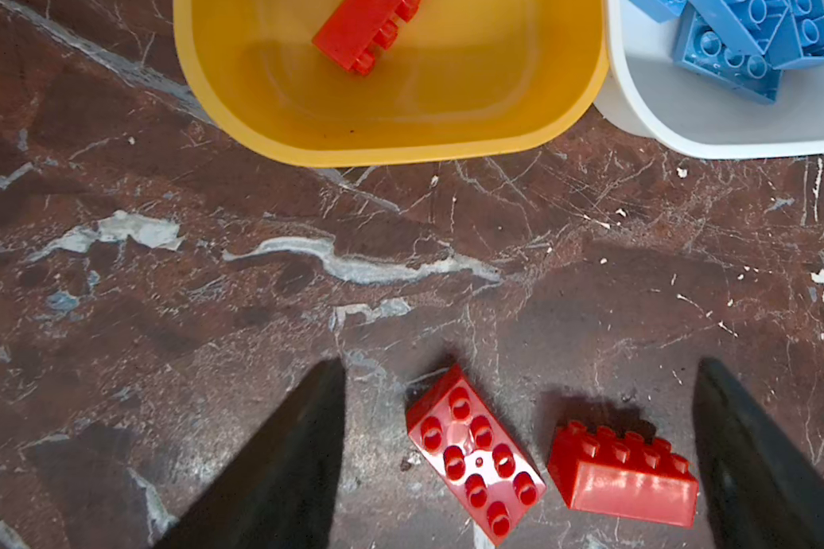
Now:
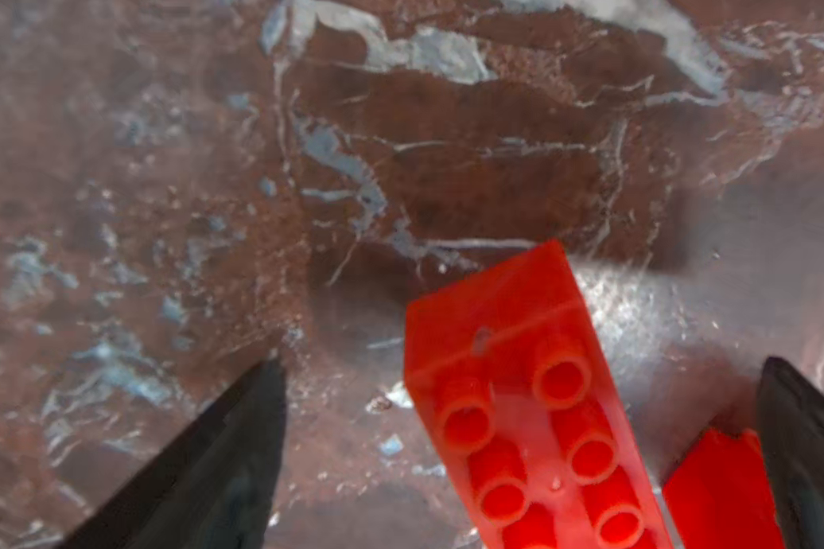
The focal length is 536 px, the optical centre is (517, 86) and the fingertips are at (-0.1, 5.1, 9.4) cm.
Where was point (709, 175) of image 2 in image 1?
[509, 312]
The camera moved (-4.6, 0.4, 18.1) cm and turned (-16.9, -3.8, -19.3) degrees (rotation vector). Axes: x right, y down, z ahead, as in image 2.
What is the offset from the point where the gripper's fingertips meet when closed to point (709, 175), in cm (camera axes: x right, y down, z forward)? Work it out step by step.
Match in image 1: (509, 312)
Lens distortion: small
Corrected for the turn = (509, 312) rotated by (16.9, 3.8, 19.3) degrees = (500, 136)
Shift in x = 500 − 709 = -209 px
Pixels from centre = 500 − 517 = -17 px
Depth = (focal length × move right − pixels from centre × move ahead) / shift = (536 × (-4.6) − (-17) × 18.1) / (-209) = (-2465.6 − (-307.7)) / (-209) = -2157.9 / (-209) = 10.3 cm
Right of the camera = (x − centre x) × depth / focal length = (709 − 517) × 10.3 / 536 = 3.7 cm
Down from the camera = (y − centre y) × depth / focal length = (175 − 86) × 10.3 / 536 = 1.7 cm
Offset = (right, down, depth) − fingertips = (3.7, 1.7, 10.3) − (-0.1, 5.1, 9.4) = (3.8, -3.4, 0.9) cm
Between the fingers? no
